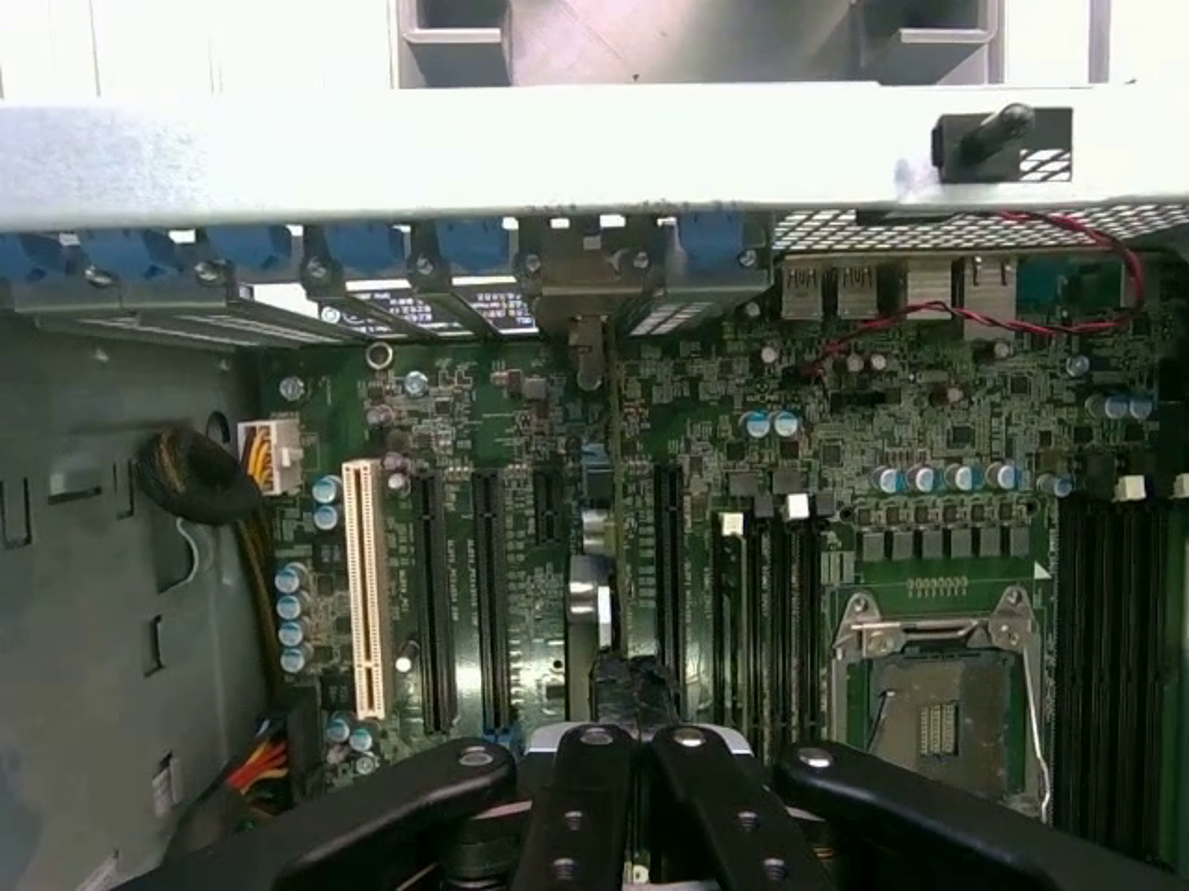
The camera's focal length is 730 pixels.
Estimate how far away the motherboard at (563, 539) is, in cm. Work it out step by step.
Physical size ~ 27.4 cm
Edges: (277, 537), (1061, 545)
Size in the image = sqrt((1061 - 277)**2 + (545 - 537)**2) = 784 px
Distance from the camera = focal length * physical size / size in the image = 730 * 27.4 / 784 = 25.5 cm
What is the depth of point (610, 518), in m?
0.181
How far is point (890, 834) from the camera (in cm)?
8.9
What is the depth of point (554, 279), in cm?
14.0
